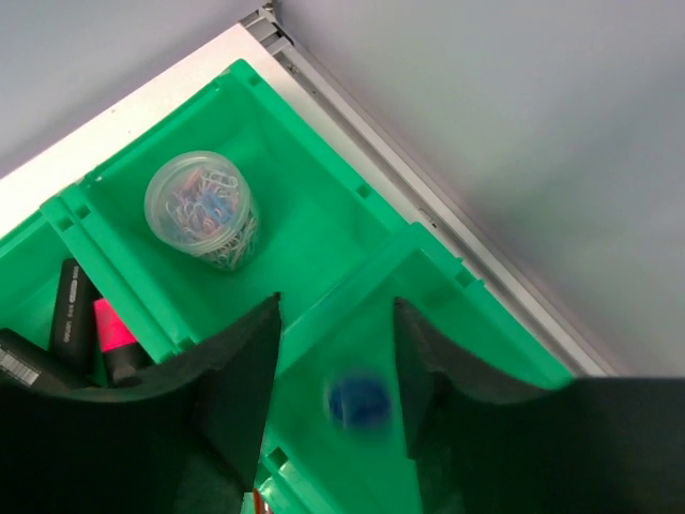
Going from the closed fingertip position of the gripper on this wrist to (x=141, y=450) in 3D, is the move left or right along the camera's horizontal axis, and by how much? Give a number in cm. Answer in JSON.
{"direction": "left", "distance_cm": 2.2}

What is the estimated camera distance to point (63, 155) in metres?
0.308

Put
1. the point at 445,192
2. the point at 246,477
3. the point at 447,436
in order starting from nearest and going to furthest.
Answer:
the point at 447,436
the point at 246,477
the point at 445,192

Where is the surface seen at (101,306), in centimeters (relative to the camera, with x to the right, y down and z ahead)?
(-15.2, 3.2, 25.2)

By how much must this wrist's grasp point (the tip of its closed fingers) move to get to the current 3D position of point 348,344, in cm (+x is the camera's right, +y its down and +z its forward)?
(0.4, 3.6, 11.0)

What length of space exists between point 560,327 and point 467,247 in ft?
0.277

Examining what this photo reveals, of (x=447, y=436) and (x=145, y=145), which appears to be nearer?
(x=447, y=436)

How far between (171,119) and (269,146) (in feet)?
0.201

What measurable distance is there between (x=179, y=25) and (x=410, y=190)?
21.4 cm

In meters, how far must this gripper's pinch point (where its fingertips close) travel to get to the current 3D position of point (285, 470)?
0.076

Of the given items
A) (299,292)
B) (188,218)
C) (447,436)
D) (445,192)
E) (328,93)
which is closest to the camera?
(447,436)

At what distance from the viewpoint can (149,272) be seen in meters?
0.200

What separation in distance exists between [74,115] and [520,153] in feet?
1.032

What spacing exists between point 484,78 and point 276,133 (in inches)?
4.65

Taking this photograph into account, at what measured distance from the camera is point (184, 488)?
0.070 meters

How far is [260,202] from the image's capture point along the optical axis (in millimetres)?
283

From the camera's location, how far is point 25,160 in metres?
0.310

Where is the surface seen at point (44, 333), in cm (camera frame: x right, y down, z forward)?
(-19.5, 5.0, 26.3)

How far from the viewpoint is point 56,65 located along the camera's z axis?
276mm

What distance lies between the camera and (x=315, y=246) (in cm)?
27.4

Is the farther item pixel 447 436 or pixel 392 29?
pixel 392 29

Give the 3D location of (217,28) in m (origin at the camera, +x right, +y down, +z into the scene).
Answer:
(-0.109, -0.183, 0.337)

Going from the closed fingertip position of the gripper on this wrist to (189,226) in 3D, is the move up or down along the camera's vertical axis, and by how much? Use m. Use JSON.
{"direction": "up", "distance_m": 0.035}

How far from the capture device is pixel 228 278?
0.886ft

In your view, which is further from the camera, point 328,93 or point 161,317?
point 328,93

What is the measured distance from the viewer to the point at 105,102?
0.319 metres

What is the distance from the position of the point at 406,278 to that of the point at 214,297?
5.06 inches
